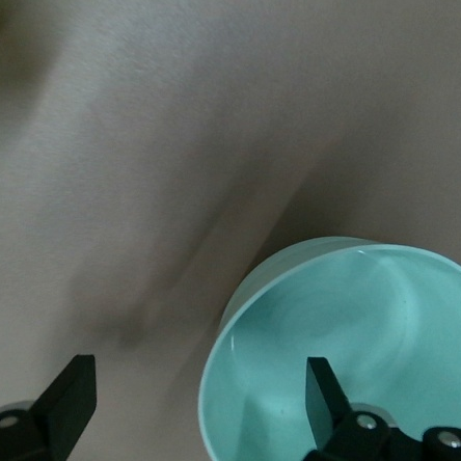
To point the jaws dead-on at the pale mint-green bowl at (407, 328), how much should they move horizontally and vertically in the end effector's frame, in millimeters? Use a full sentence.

Lining the jaws up with the pale mint-green bowl requires a translation of 98 mm right and 5 mm up.

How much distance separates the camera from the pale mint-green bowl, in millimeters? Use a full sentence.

Relative to the camera, the pale mint-green bowl sits at a depth of 196 mm.

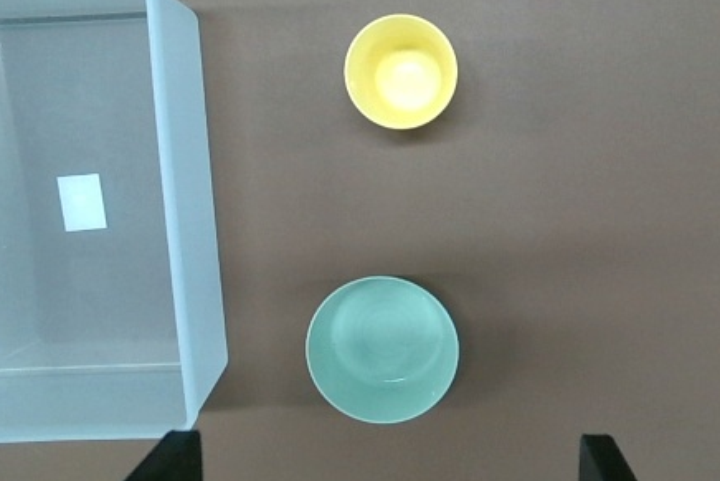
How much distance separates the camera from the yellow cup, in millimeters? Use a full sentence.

Relative to the camera, the yellow cup sits at a depth of 510 mm.

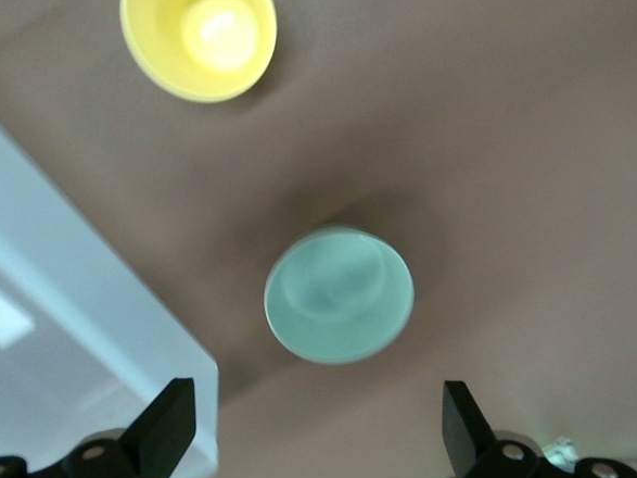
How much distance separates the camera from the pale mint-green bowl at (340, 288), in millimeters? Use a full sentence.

Relative to the camera, the pale mint-green bowl sits at a depth of 384 mm.

